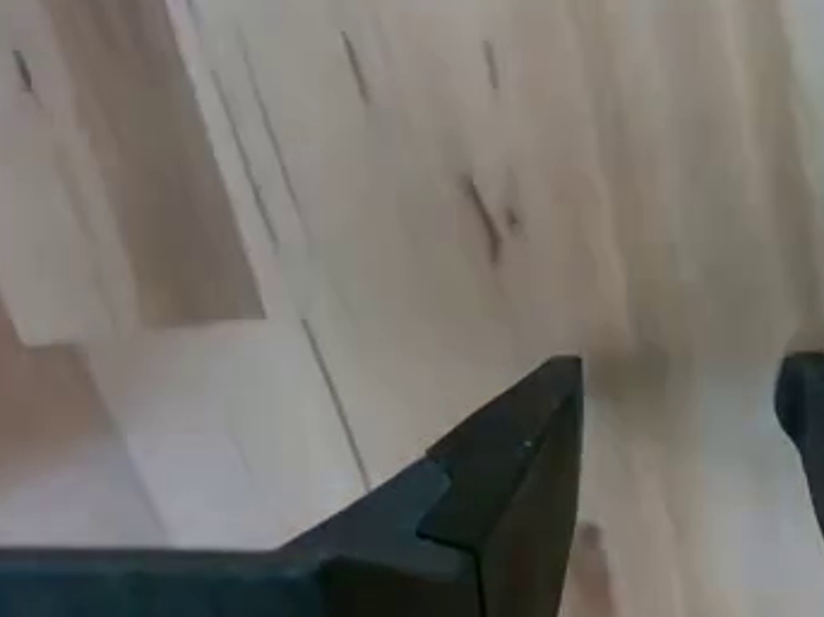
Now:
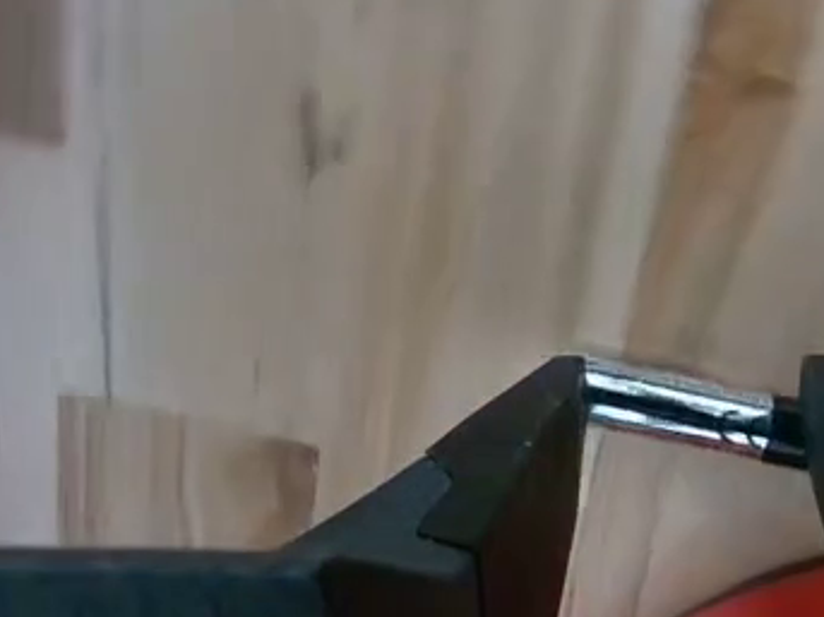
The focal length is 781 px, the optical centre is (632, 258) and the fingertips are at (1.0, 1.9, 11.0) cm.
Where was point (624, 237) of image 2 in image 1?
out of view
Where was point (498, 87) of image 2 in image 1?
[648, 84]
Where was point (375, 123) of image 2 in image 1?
[539, 173]
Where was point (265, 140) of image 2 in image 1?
[440, 234]
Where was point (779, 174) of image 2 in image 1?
out of view
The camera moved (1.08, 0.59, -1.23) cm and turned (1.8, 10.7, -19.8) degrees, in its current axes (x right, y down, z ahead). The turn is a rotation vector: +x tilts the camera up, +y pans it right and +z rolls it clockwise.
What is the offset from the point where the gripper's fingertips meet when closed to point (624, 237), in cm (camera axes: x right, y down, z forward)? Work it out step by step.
Match in image 1: out of view, so can't triangulate
Estimated depth ≈ 12.5 cm
Right of the camera = (x − centre x) × depth ÷ focal length = (624 − 632) × 12.5 ÷ 781 = -0.1 cm
Down from the camera = (y − centre y) × depth ÷ focal length = (237 − 258) × 12.5 ÷ 781 = -0.3 cm
Offset = (right, down, depth) − fingertips = (-0.1, -0.3, 12.5) − (1.0, 1.9, 11.0) = (-1.1, -2.2, 1.5) cm
Between the fingers? no
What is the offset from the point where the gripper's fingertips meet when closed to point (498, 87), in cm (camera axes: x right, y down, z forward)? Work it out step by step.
Match in image 1: (648, 84)
Lens distortion: small
Corrected for the turn = (648, 84) rotated by (-1.8, -10.7, 19.8) degrees = (559, 99)
Disparity in x = 559 − 498 = 61 px
Pixels from centre = 559 − 632 = -73 px
Depth = (focal length × move right − pixels from centre × move ahead) ÷ disparity = (781 × 1.08 − (-73) × (-1.23)) ÷ 61 = (843.48 − 89.79) ÷ 61 = 753.69 ÷ 61 = 12.4 cm
Right of the camera = (x − centre x) × depth ÷ focal length = (498 − 632) × 12.4 ÷ 781 = -2.1 cm
Down from the camera = (y − centre y) × depth ÷ focal length = (87 − 258) × 12.4 ÷ 781 = -2.7 cm
Offset = (right, down, depth) − fingertips = (-2.1, -2.7, 12.4) − (1.0, 1.9, 11.0) = (-3.1, -4.6, 1.4) cm
Between the fingers? no
